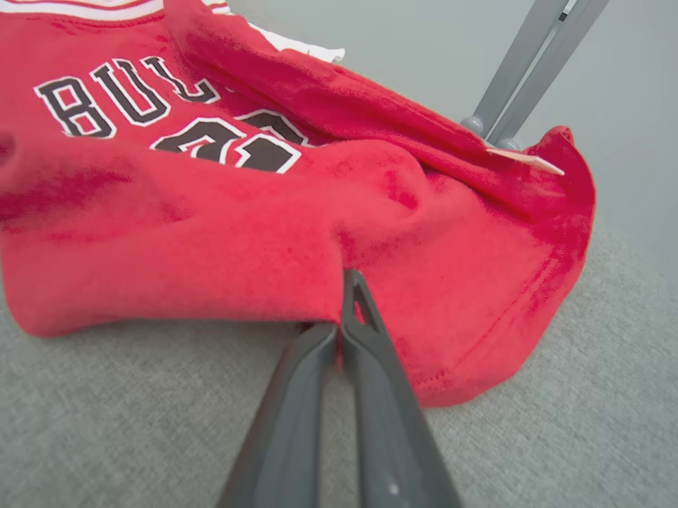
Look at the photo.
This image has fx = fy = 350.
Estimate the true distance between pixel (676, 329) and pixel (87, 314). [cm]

28.6 cm.

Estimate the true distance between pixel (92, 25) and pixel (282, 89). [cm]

16.4 cm.

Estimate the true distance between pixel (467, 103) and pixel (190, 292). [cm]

57.9 cm.

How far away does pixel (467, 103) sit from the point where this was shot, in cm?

55.9 cm.

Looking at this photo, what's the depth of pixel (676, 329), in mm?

196 mm.

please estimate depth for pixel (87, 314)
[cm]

10.9 cm.

